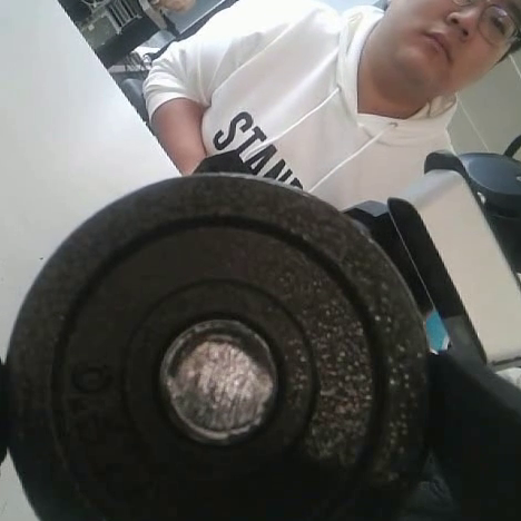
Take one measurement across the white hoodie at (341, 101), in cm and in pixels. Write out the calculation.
True span: about 45.3 cm
Edges: (189, 39), (450, 146)
Span in pixels = sqrt((450 - 189)^2 + (146 - 39)^2) = 282 px
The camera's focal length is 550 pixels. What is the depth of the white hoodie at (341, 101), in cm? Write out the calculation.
Distance from the camera = focal length * true span / span in pixels = 550 * 45.3 / 282 = 88.4 cm
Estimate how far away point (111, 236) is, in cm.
11.2
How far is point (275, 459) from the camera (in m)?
0.107
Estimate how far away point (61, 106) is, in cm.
46.5
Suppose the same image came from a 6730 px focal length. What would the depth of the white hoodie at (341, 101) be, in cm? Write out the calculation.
Distance from the camera = focal length * true span / span in pixels = 6730 * 45.3 / 282 = 1081.1 cm
